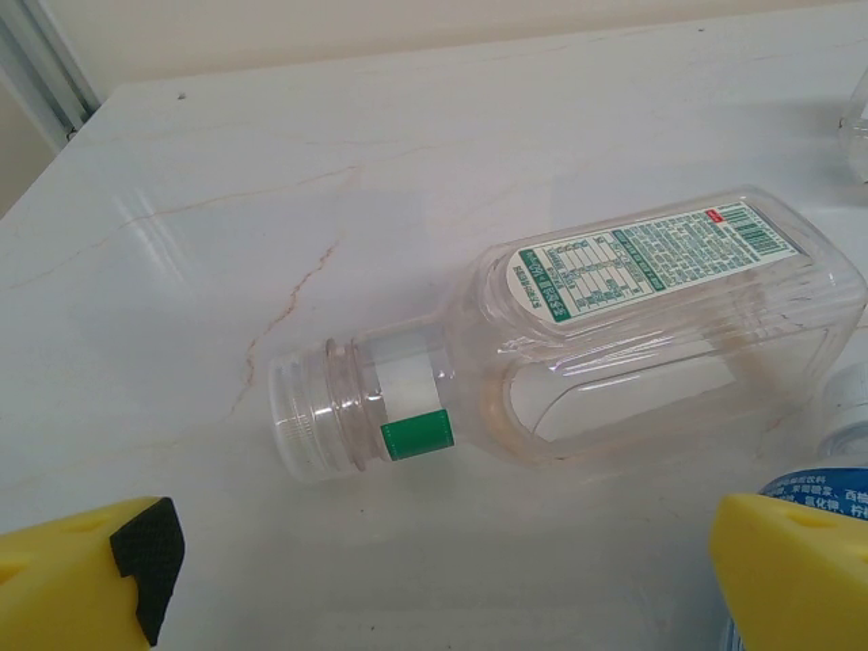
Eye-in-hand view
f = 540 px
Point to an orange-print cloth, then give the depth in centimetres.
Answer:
can't see any orange-print cloth
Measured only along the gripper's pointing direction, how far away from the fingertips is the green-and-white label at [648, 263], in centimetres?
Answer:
about 6.8 centimeters
